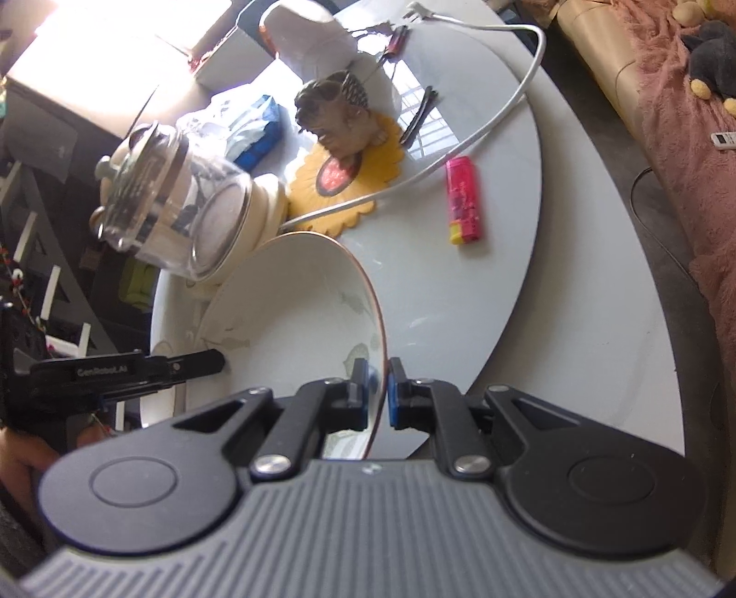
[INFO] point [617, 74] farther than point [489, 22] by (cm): 25.4
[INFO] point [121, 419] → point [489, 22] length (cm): 178.2
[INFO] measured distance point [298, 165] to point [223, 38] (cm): 145.1
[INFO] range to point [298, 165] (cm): 45.1
